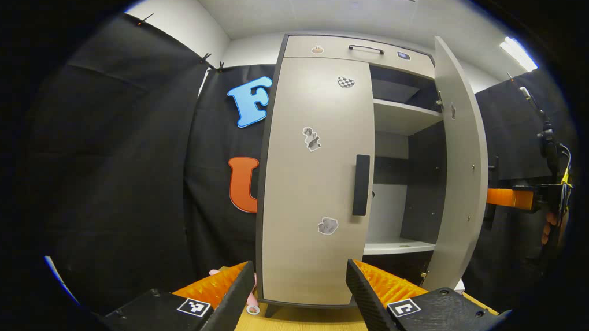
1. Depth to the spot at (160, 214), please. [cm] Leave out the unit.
63.8
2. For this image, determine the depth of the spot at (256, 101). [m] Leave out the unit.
0.910
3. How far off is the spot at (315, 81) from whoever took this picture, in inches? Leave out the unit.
16.4
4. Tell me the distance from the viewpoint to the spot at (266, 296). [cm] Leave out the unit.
38.0
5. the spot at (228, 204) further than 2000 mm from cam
Nope.
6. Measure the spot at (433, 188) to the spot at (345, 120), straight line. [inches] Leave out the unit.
14.8
